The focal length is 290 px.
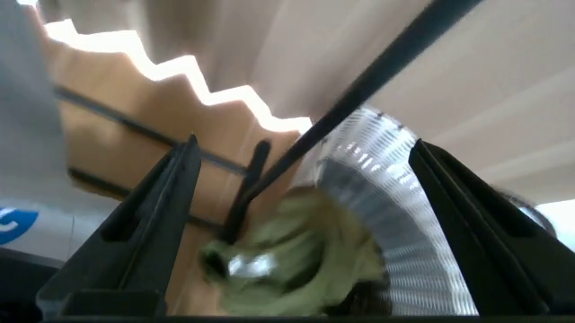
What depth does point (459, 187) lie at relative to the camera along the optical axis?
109 mm

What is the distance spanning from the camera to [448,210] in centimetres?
11.4

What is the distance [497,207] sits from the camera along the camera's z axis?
0.105m

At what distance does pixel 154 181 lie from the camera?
0.107 meters

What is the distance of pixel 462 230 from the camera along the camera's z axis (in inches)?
4.25

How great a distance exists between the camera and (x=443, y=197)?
11.7cm

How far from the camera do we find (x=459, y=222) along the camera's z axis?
0.109 meters
